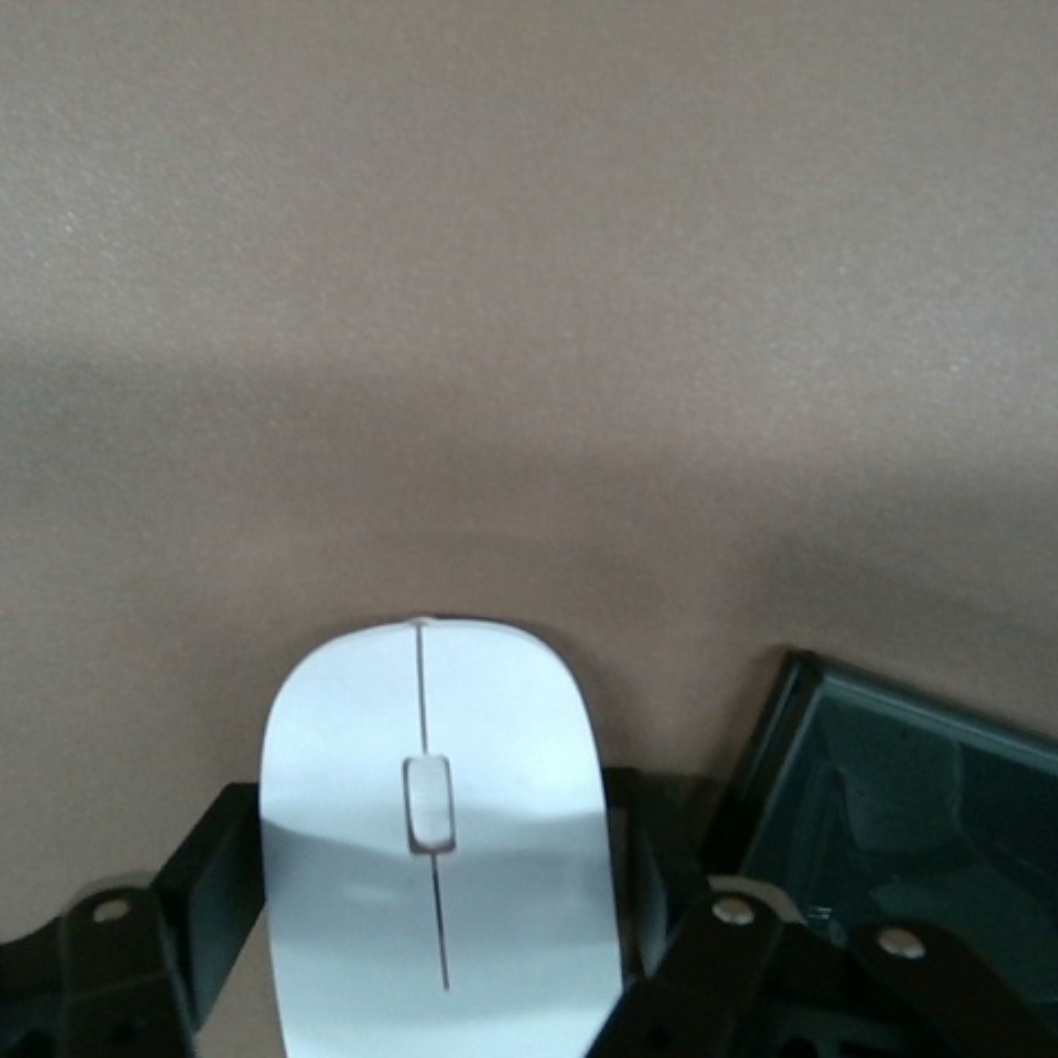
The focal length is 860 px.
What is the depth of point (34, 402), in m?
0.14
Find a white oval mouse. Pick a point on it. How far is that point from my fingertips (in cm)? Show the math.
Where the fingertips would meet: pixel (447, 861), depth: about 16.4 cm
White oval mouse: pixel (433, 803), depth: about 13.2 cm
Ahead = object depth - fingertip depth = 13.2 - 16.4 = -3.2 cm
Right of the fingertips: about 0.0 cm
Down from the fingertips: about -2.1 cm
Distance = sqrt(ahead^2 + right^2 + down^2) = sqrt((-3.2)^2 + 0.0^2 + (-2.1)^2) = 3.8 cm
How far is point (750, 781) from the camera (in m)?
0.15
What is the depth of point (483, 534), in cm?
14.7
